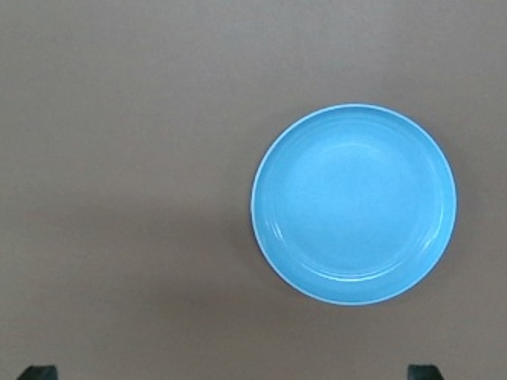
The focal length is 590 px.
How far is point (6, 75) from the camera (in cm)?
57.5
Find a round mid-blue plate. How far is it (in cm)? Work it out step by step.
Location: (353, 200)
Endpoints: (251, 204), (455, 204)
Size in the image = 455 - 251 = 204 px
Physical size ≈ 19.7 cm
Distance from the camera = focal length * physical size / size in the image = 590 * 19.7 / 204 = 57.0 cm
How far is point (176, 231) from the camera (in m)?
0.59
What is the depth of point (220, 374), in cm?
61.1
